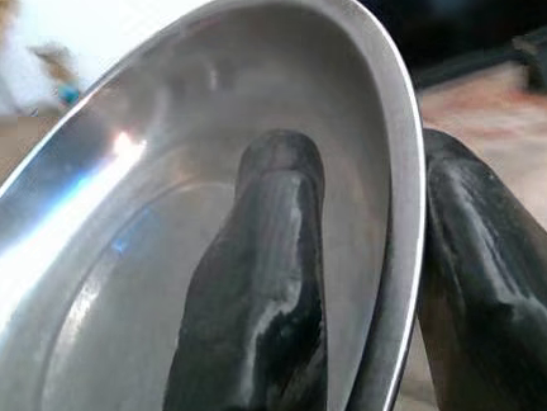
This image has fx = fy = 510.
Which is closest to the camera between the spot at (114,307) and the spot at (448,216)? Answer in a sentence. Of the spot at (114,307) and the spot at (448,216), the camera is closer to the spot at (448,216).
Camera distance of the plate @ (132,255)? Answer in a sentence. The estimated depth of the plate @ (132,255) from the camera is 19.2 centimeters.
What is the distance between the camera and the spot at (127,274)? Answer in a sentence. Seen from the camera, the spot at (127,274) lies at a depth of 18.8 centimeters.
